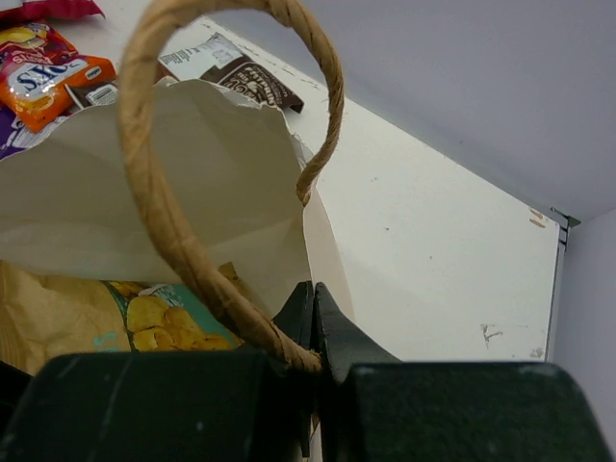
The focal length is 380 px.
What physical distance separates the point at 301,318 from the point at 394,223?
18.31 inches

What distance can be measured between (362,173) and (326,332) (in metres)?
0.498

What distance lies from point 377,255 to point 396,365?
496 mm

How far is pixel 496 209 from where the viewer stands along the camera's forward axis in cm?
62.3

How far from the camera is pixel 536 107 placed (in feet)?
1.793

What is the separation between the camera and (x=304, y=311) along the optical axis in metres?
0.110

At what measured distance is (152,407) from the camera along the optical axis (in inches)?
1.23

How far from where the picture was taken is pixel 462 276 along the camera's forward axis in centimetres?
55.1

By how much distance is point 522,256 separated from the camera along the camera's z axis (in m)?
0.599

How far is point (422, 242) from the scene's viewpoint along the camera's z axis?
55.4 centimetres

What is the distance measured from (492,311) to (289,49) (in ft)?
1.705

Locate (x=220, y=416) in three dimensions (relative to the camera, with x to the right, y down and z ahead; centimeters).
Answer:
(-0.8, 1.5, 3.1)

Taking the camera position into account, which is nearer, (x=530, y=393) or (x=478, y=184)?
(x=530, y=393)

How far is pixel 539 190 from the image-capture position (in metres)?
0.662

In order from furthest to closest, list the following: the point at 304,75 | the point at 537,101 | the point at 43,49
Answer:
the point at 304,75 → the point at 537,101 → the point at 43,49

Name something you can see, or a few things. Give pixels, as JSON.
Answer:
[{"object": "brown string handle", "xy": [154, 192]}]

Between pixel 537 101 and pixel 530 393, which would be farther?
pixel 537 101

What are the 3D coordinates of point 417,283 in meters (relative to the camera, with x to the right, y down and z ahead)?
(0.141, 0.064, 0.525)
